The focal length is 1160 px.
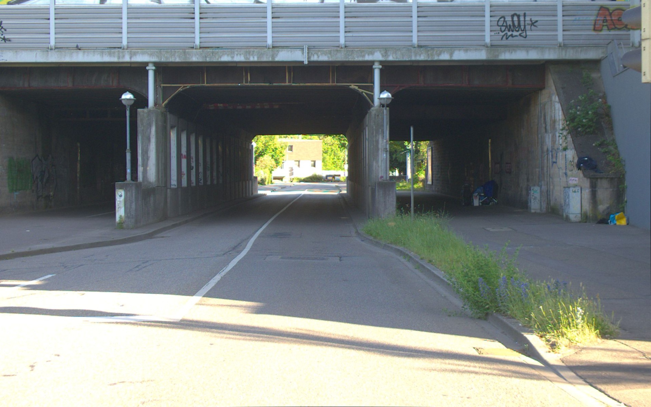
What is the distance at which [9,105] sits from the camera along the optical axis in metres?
42.6

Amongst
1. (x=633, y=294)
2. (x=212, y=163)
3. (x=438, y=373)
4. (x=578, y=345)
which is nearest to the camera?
(x=438, y=373)

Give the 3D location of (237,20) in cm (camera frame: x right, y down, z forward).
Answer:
(-297, -614, 4012)

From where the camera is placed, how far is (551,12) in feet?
131

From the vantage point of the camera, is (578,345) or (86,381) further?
(578,345)

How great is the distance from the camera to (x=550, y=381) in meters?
9.66

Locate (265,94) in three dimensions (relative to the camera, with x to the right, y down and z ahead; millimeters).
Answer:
(-2305, -4190, 46641)

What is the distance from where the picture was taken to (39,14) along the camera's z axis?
40187mm

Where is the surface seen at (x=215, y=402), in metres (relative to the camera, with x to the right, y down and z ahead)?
(-0.77, 1.44, 8.26)

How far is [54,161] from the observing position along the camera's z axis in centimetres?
4941

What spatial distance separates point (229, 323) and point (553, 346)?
3.56 metres

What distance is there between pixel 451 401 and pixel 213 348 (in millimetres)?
2982

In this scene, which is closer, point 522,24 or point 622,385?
point 622,385

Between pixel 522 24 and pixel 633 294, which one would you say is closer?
pixel 633 294

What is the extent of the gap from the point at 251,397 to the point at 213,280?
31.3 feet

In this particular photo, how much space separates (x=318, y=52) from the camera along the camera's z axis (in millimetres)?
39808

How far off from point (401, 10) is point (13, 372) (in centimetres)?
3186

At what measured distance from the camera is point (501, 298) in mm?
13581

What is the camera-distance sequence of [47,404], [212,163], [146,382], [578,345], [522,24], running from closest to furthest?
[47,404]
[146,382]
[578,345]
[522,24]
[212,163]

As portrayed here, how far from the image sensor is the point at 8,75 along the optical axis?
1654 inches

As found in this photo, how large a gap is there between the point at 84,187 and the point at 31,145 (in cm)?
974

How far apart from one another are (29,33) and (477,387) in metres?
33.8

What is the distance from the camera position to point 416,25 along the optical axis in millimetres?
39998
